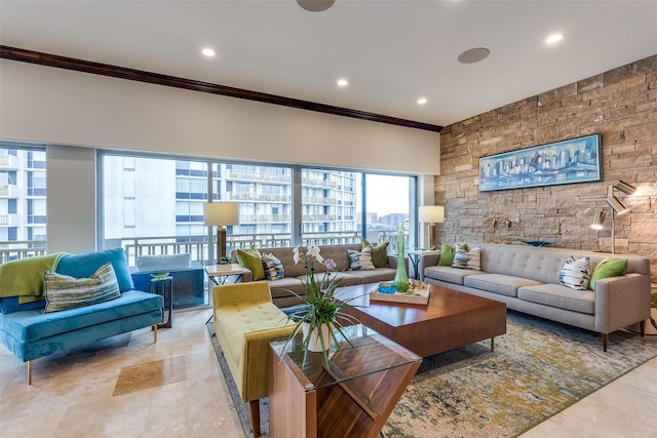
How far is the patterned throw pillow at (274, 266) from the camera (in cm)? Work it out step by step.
Edge pixels: (270, 253), (270, 280)
Real size ≈ 34.4 cm
Size in the image = 280 − 253 = 27 px
Focal length ≈ 300 px
Depth = focal length × real size ÷ size in the image = 300 × 34.4 ÷ 27 = 382.2 cm
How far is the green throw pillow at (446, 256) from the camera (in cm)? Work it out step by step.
Edge pixels: (446, 243), (442, 266)
Real size ≈ 35.7 cm
Size in the image = √((446 − 442)² + (266 − 243)²) = 23 px
Depth = focal length × real size ÷ size in the image = 300 × 35.7 ÷ 23 = 465.7 cm
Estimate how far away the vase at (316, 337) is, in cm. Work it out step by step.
Edge pixels: (302, 337), (331, 337)
Real size ≈ 14.6 cm
Size in the image = 331 − 302 = 29 px
Depth = focal length × real size ÷ size in the image = 300 × 14.6 ÷ 29 = 151.0 cm
